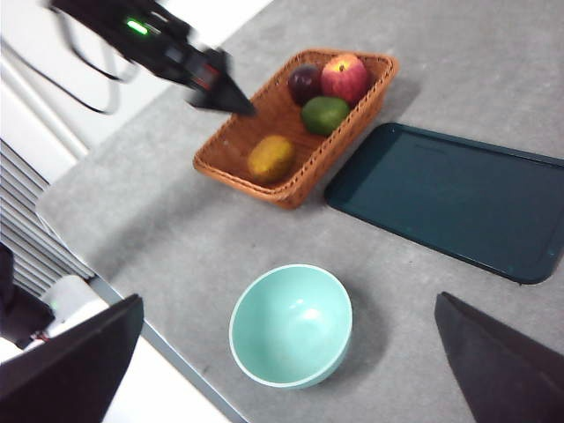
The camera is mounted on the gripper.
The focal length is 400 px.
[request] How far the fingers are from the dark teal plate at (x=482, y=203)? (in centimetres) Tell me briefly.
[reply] Around 38.7 cm to the dark teal plate at (x=482, y=203).
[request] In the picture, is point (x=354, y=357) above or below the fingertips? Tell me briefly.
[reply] Point (x=354, y=357) appears below the fingertips in the picture.
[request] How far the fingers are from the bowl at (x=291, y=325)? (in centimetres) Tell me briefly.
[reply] Around 31.0 cm to the bowl at (x=291, y=325).
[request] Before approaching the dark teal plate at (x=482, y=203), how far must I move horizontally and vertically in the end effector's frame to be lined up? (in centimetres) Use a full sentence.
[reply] It's 21.4 cm to the right and 8.1 cm down in the gripper's frame.
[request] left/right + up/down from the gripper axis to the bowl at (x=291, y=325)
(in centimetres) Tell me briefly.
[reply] You'd move 0.2 cm to the right and 19.3 cm down.
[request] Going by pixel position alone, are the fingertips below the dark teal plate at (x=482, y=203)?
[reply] Yes.
